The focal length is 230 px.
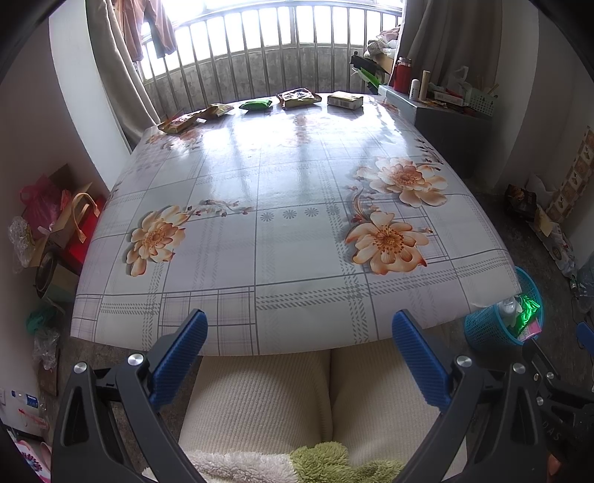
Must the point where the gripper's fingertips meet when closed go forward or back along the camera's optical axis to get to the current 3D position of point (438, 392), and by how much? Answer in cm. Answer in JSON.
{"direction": "back", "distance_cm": 7.5}

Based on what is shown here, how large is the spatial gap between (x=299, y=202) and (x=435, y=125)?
910 millimetres

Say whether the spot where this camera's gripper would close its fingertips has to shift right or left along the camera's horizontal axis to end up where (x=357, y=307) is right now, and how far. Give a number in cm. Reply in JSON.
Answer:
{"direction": "right", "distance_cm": 5.0}

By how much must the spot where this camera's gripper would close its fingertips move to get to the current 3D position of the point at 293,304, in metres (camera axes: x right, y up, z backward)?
(-0.003, -0.011, -0.056)

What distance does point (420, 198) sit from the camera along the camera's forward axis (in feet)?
0.838

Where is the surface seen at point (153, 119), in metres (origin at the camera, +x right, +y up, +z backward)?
(-0.905, 0.824, -1.049)

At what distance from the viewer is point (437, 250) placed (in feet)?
0.677

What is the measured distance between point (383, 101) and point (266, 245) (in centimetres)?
55.4

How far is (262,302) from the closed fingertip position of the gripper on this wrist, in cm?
6.7

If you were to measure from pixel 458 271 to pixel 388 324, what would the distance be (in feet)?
0.321

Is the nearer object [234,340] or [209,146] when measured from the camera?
[234,340]

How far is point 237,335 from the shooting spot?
0.173 m

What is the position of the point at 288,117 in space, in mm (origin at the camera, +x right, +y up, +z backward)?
(-20, 282, -430)

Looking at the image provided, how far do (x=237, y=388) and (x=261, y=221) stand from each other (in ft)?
0.557

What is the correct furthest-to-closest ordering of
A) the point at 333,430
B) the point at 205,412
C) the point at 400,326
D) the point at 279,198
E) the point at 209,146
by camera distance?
1. the point at 209,146
2. the point at 279,198
3. the point at 333,430
4. the point at 205,412
5. the point at 400,326

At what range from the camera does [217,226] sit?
248 mm

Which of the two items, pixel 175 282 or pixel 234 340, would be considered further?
pixel 175 282

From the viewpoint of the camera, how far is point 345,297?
0.613 feet

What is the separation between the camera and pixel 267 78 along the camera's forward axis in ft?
5.250

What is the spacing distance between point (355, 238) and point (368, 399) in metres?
0.157

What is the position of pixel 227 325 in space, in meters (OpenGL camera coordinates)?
(-0.058, -0.063, -0.179)

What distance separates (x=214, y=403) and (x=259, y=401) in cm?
4.1

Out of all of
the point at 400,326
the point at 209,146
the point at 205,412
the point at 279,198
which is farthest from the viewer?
the point at 209,146

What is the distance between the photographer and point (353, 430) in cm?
15.7

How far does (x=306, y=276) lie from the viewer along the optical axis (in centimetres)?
20.3

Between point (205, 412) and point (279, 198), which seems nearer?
point (205, 412)

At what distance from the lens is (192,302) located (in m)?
0.193
